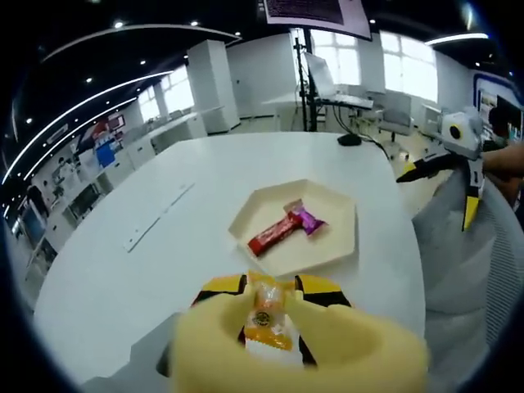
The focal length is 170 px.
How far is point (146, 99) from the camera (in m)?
4.145
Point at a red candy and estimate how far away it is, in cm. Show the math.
Position in the image: (279, 231)
Edges: (250, 250), (298, 217)
Size in pixels = sqrt((298 - 250)**2 + (250 - 217)**2) = 58 px
True size ~ 9.6 cm
Distance = focal length * true size / size in pixels = 170 * 9.6 / 58 = 28.1 cm
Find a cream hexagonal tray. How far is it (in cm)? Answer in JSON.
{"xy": [299, 253], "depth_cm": 25.1}
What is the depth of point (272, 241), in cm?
26.3
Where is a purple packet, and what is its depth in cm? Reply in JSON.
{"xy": [312, 224], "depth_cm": 27.0}
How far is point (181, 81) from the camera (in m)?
3.654
